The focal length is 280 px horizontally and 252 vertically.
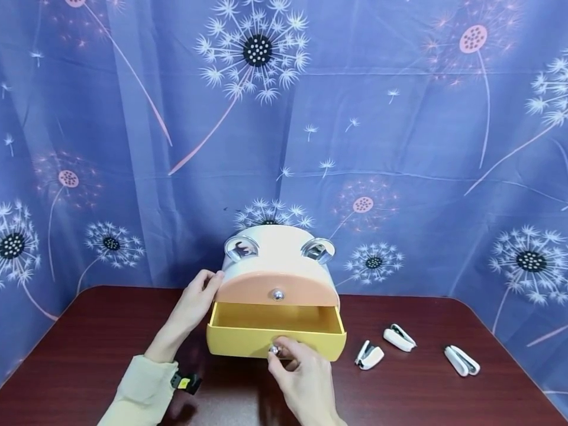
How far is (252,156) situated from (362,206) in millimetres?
270

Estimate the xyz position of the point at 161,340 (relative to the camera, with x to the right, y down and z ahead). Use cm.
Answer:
(-18.4, 21.3, 41.1)

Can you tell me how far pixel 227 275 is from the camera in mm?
494

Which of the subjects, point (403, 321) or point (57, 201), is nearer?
point (57, 201)

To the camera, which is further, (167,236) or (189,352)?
(167,236)

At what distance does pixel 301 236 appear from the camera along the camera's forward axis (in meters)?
0.602

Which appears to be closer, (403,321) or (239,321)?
(239,321)

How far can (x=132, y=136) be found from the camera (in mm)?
490

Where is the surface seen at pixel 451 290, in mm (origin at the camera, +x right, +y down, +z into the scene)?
(448, 231, 790)

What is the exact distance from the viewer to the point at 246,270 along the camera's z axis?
60.2 centimetres

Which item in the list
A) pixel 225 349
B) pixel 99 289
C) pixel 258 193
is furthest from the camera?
pixel 99 289

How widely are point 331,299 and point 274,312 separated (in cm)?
12.4

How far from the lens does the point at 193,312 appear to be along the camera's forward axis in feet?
1.446

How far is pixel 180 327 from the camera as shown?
42.5 centimetres

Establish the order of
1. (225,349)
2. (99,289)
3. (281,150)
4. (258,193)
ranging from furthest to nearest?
(99,289) → (258,193) → (281,150) → (225,349)

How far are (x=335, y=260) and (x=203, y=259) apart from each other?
0.319 metres

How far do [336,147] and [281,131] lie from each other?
11.3cm

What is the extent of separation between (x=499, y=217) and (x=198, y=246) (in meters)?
0.683

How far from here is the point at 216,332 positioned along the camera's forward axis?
440 mm

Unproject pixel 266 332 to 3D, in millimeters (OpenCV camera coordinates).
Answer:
(-29, 215, 453)

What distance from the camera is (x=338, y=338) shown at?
465 mm

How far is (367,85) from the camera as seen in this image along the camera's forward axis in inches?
19.69

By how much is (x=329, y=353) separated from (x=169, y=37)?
621mm
